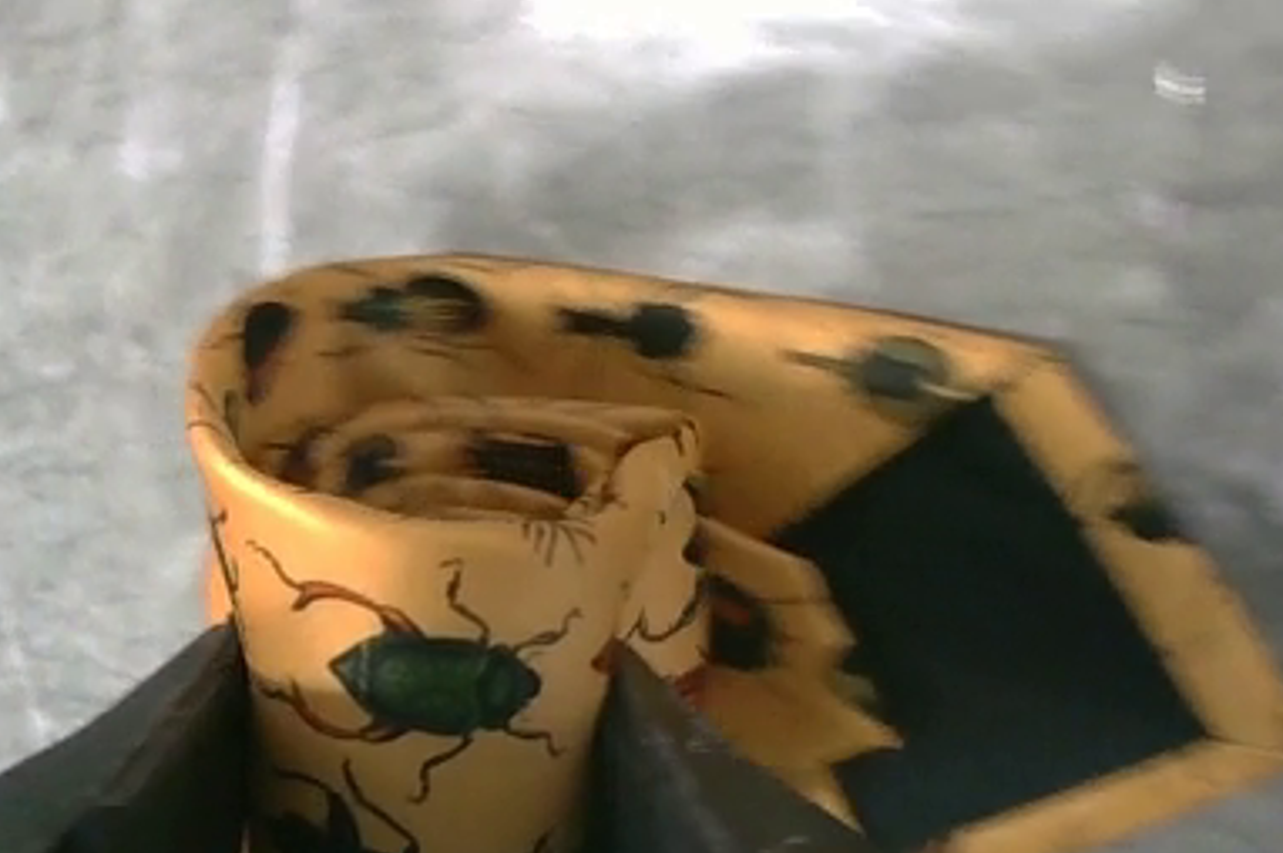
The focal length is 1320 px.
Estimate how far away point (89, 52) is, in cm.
22.2
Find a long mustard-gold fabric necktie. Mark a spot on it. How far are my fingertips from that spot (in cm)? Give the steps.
Where the fingertips would meet: pixel (423, 662), depth ≈ 14.9 cm
Long mustard-gold fabric necktie: pixel (888, 545), depth ≈ 16.4 cm
Forward = object depth − fingertip depth = 16.4 − 14.9 = 1.5 cm
Right of the fingertips ≈ 5.7 cm
Down from the fingertips ≈ -1.3 cm
Straight-line distance = √(forward² + right² + down²) = √(1.5² + 5.7² + (-1.3)²) = 6.0 cm
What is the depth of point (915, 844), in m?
0.173
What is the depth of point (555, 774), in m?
0.126
